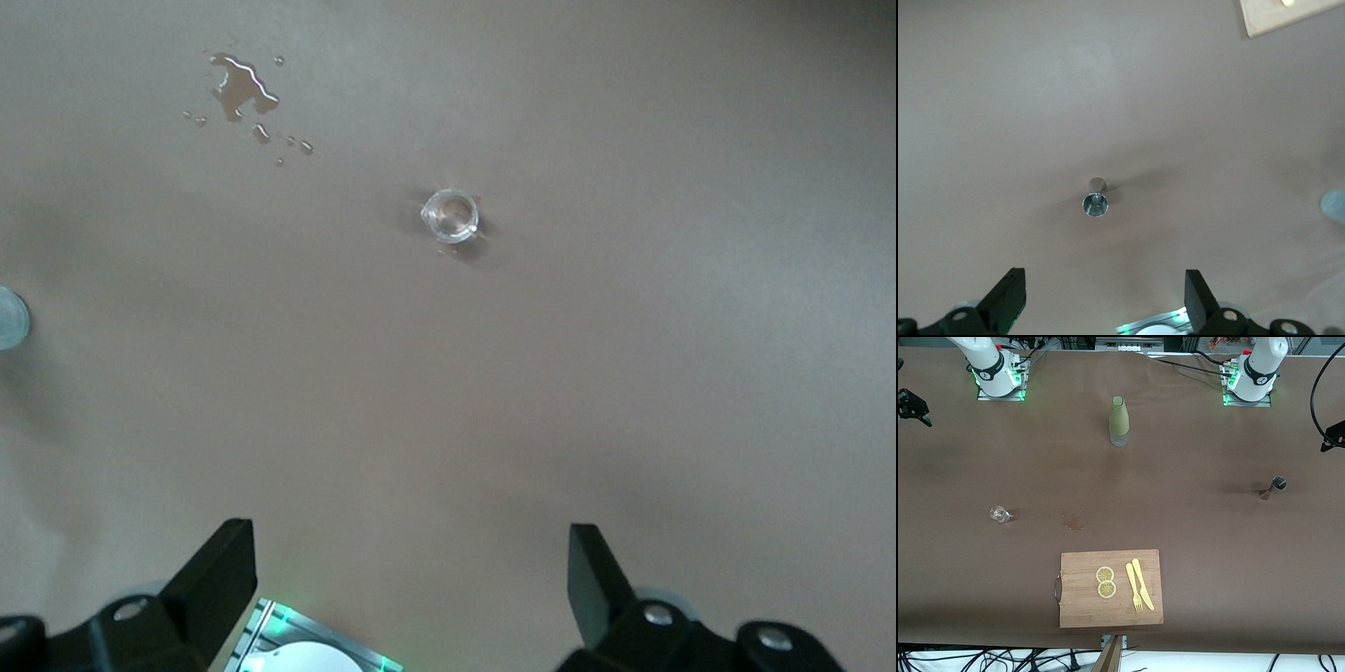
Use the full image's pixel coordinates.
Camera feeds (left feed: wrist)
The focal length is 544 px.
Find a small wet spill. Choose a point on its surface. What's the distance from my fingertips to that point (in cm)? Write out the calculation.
Where the fingertips would meet: pixel (416, 536), depth ≈ 16.4 cm
Small wet spill: pixel (243, 89), depth ≈ 54.5 cm
Forward = object depth − fingertip depth = 54.5 − 16.4 = 38.1 cm
Right of the fingertips ≈ -20.1 cm
Down from the fingertips ≈ -31.3 cm
Straight-line distance = √(forward² + right² + down²) = √(38.1² + (-20.1)² + (-31.3)²) = 53.2 cm
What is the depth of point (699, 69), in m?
0.509
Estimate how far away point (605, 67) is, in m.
0.515
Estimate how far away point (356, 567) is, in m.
0.635
